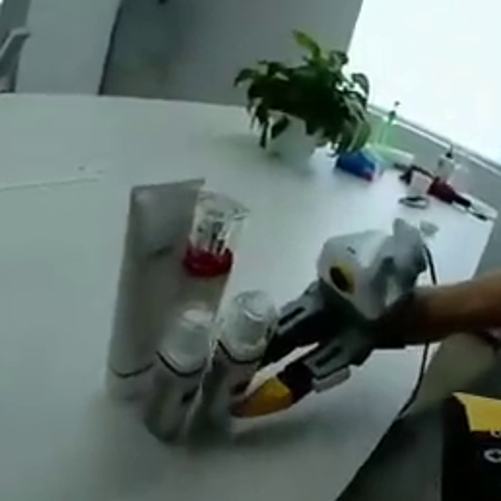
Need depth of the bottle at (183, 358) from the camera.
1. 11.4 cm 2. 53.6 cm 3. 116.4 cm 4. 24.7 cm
4. 24.7 cm
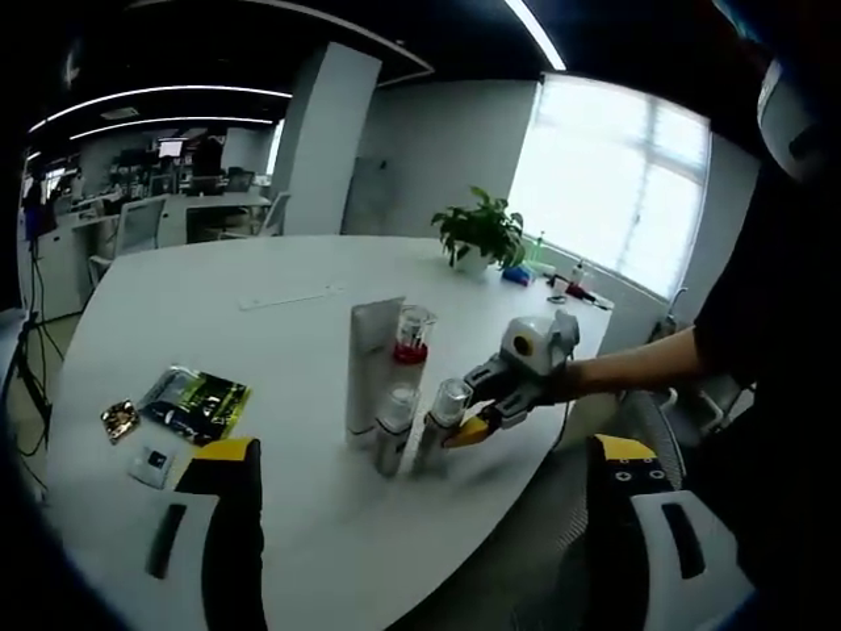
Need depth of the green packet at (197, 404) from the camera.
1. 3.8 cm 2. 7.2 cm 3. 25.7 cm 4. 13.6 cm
3. 25.7 cm
